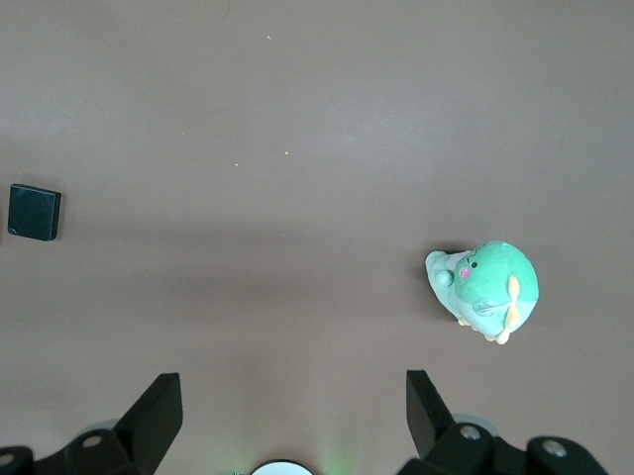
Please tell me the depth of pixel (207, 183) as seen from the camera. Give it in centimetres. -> About 63.0 cm from the camera.
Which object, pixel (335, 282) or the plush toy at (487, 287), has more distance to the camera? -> Pixel (335, 282) is farther.
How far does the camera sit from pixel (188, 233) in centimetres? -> That's 64.4 cm.
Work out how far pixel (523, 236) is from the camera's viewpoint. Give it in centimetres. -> I'd say 63.9 cm.
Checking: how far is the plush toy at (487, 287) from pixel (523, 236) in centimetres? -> Looks like 21.8 cm.
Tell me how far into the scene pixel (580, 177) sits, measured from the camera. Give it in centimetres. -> Close to 62.2 cm.
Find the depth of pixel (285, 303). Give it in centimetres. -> 66.4 cm.
